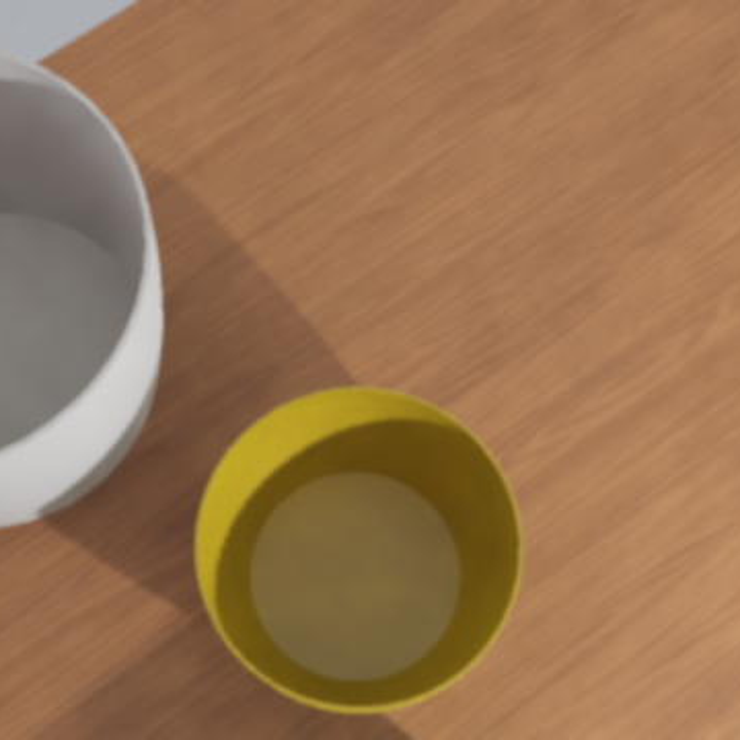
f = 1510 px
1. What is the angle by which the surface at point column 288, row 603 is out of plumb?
90°
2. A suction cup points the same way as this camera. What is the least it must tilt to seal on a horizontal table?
18°
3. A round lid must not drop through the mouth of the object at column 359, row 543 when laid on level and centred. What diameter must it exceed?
13.6 cm
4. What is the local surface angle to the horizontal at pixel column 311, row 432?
75°
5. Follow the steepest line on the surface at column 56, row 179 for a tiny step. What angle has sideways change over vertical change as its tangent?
7°
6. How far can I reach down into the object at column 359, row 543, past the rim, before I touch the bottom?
7.3 cm
